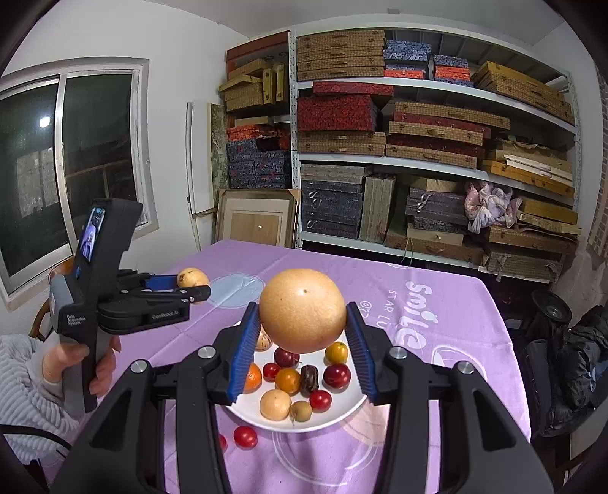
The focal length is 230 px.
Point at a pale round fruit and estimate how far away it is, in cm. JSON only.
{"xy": [303, 309], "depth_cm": 10.6}
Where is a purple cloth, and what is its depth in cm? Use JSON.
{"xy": [444, 316], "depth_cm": 44.0}
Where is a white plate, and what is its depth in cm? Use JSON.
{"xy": [347, 400], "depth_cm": 27.3}
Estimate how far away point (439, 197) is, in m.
1.11
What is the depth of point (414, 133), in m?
1.01
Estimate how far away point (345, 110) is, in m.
1.05
